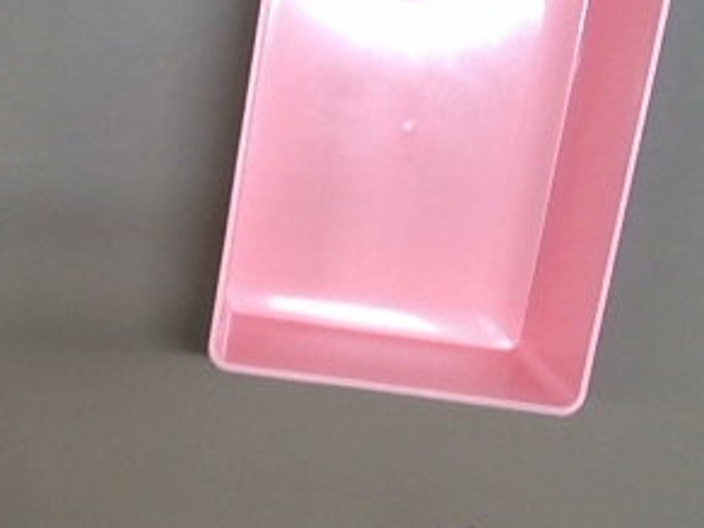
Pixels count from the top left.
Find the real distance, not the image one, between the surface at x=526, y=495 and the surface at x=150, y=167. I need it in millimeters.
380 mm
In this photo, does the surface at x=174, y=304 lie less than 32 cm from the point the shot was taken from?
No
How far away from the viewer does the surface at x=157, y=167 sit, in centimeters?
65.2 cm
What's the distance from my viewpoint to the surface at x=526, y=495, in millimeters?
748 mm
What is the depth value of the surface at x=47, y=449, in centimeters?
68.6 cm
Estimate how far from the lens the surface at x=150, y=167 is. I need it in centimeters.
65.2 cm
